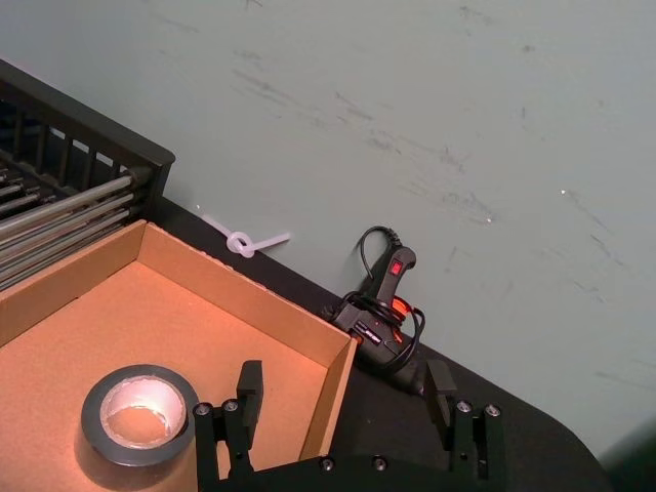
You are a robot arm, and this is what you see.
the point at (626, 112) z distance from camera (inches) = 12.0
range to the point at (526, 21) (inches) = 11.8
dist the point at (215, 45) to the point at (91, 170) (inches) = 6.2
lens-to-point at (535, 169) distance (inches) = 13.2
